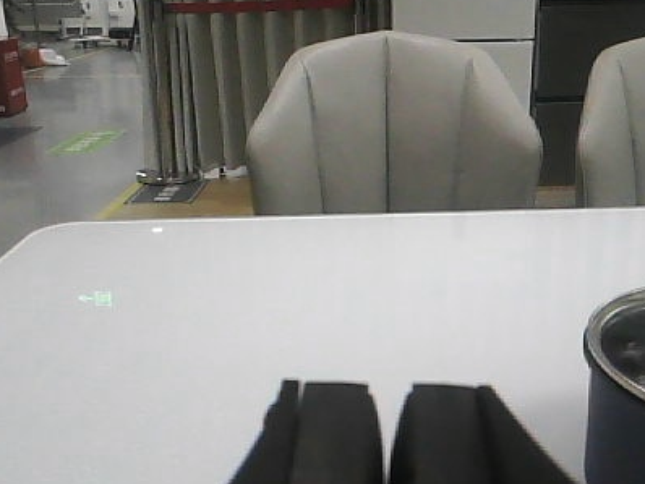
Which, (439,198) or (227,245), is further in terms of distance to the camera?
(439,198)

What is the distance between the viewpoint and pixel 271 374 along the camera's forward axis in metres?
0.56

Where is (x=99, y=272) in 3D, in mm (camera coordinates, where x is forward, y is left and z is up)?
(760, 205, -29)

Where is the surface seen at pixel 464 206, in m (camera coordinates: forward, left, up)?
(1.338, -0.241, 0.061)

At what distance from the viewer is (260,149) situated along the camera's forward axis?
1271 millimetres

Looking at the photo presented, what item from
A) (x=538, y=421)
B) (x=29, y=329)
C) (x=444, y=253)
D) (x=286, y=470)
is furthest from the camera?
(x=444, y=253)

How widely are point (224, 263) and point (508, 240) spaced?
0.945 feet

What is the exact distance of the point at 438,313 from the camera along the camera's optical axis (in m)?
0.64

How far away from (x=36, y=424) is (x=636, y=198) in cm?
107.2

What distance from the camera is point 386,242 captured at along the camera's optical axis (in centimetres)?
81.7

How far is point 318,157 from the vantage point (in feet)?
4.43

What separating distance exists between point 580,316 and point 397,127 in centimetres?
79.7

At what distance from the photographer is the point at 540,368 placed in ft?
1.79

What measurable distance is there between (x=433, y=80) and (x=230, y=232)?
627mm

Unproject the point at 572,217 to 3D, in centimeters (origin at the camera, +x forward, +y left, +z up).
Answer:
(87.0, -28.0, 2.7)

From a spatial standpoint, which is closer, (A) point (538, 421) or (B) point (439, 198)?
(A) point (538, 421)

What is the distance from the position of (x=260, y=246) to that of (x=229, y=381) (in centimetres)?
28.0

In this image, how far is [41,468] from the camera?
469mm

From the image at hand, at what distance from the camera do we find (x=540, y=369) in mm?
545

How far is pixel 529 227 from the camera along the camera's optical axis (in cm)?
84.5

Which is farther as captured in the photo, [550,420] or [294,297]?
[294,297]

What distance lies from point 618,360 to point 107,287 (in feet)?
1.62

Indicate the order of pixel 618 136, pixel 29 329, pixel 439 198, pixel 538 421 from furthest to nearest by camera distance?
pixel 439 198 > pixel 618 136 > pixel 29 329 > pixel 538 421
